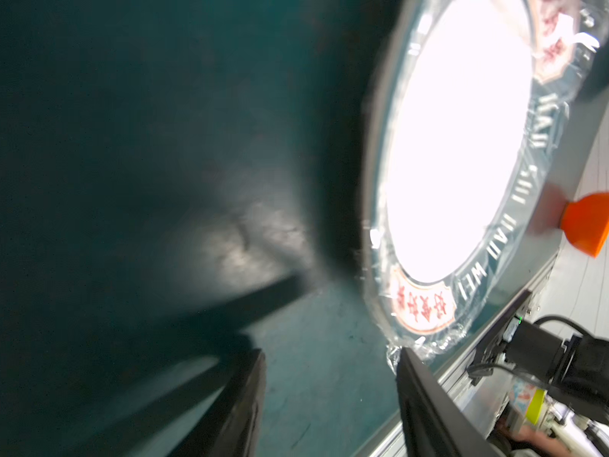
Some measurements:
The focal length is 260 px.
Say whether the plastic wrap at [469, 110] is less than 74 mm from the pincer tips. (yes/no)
No
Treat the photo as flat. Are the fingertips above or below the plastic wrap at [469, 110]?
Below
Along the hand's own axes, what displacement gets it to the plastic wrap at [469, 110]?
69 mm right, 77 mm up and 79 mm forward
